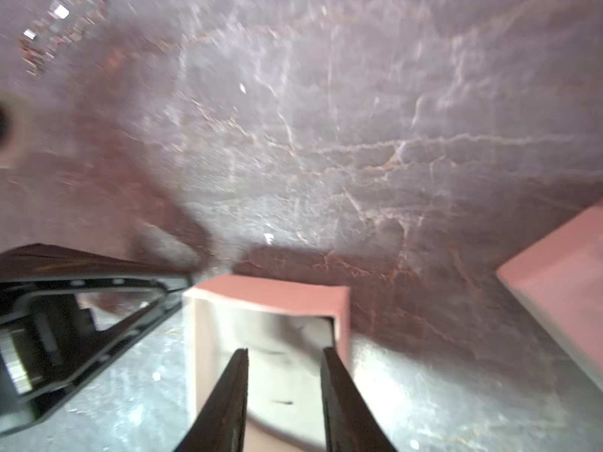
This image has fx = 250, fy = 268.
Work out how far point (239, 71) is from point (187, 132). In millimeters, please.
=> approximately 47 millimeters
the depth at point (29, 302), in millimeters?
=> approximately 97 millimeters
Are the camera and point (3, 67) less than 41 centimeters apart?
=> yes
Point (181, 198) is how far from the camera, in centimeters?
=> approximately 15.4 centimeters
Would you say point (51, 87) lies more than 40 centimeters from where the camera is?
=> no
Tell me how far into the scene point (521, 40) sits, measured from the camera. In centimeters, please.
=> approximately 10.7 centimeters
